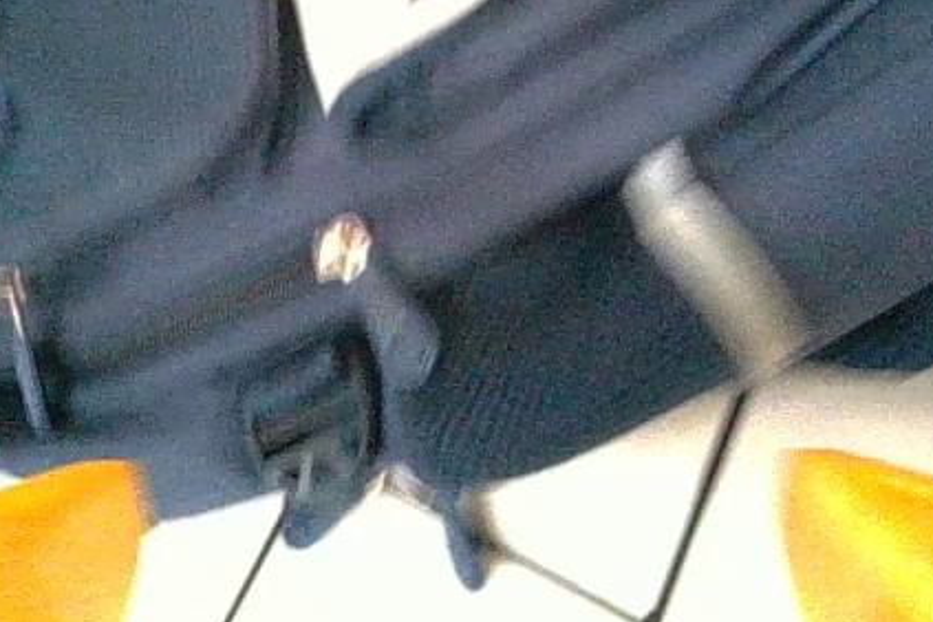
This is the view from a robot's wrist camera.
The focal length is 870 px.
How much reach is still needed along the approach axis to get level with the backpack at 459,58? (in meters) 0.125
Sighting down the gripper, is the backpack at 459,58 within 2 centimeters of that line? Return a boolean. true
